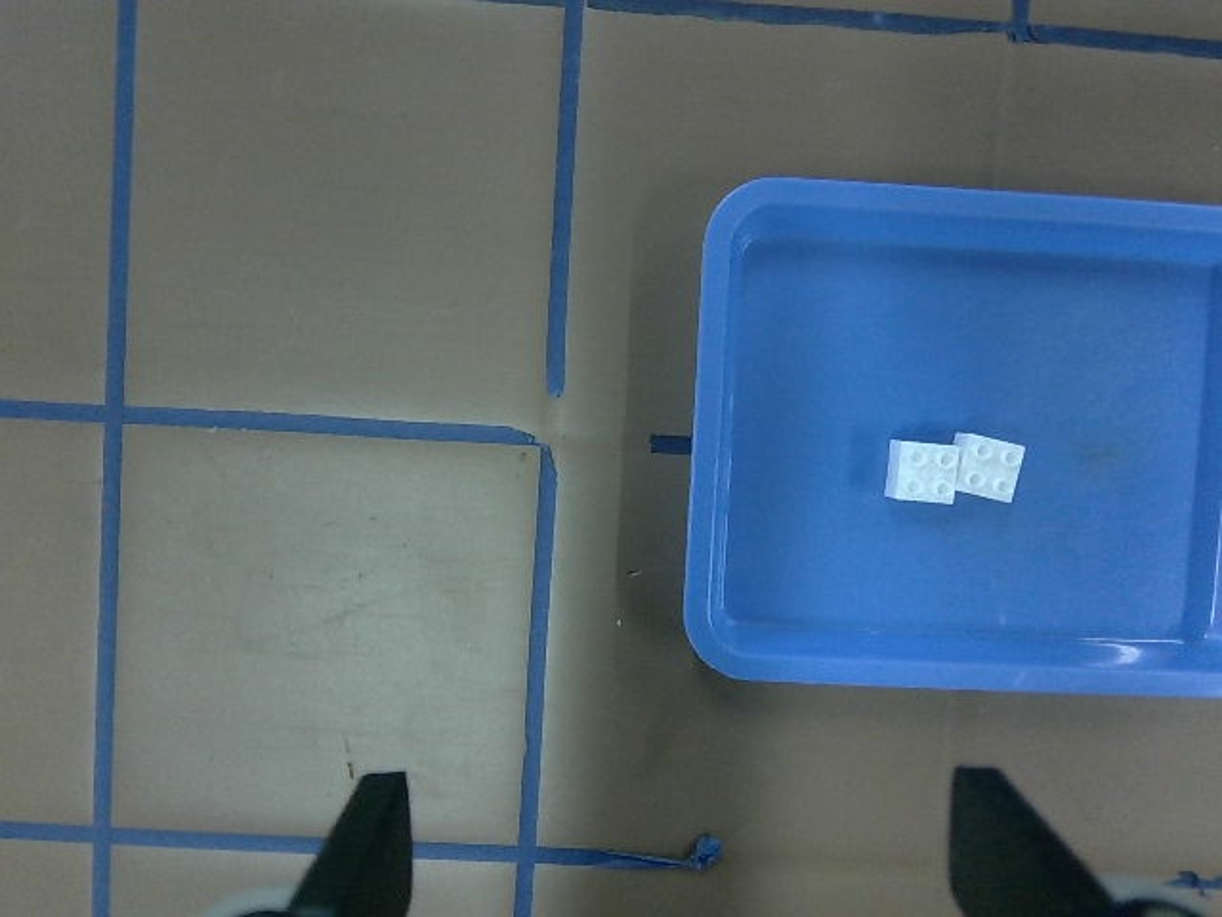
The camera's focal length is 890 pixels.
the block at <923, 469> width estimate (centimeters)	4
